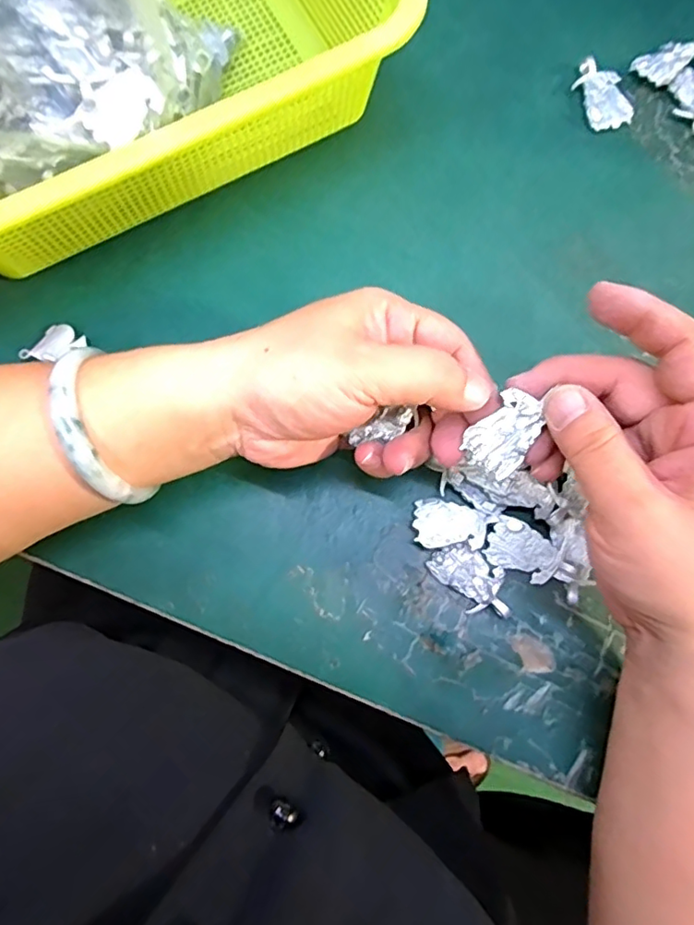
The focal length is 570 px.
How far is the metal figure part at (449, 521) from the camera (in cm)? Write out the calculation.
Opposite edges: (411, 525), (487, 525)
Physical span ≈ 3.5 cm
Apparent span = 487 - 411 = 76 px
Distance = focal length * physical span / apparent span = 570 * 3.5 / 76 = 26.2 cm
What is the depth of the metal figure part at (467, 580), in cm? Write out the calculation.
Opposite edges: (442, 548), (507, 616)
Physical span ≈ 4.4 cm
Apparent span = sqrt((507 - 442)^2 + (616 - 548)^2) = 94 px
Distance = focal length * physical span / apparent span = 570 * 4.4 / 94 = 26.7 cm
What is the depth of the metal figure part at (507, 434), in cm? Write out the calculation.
Opposite edges: (513, 387), (464, 473)
Physical span ≈ 3.9 cm
Apparent span = sqrt((513 - 464)^2 + (473 - 387)^2) = 99 px
Distance = focal length * physical span / apparent span = 570 * 3.9 / 99 = 22.5 cm
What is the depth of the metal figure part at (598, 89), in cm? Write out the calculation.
Opposite edges: (585, 58), (619, 128)
Physical span ≈ 4.4 cm
Apparent span = sqrt((619 - 585)^2 + (128 - 58)^2) = 78 px
Distance = focal length * physical span / apparent span = 570 * 4.4 / 78 = 32.2 cm
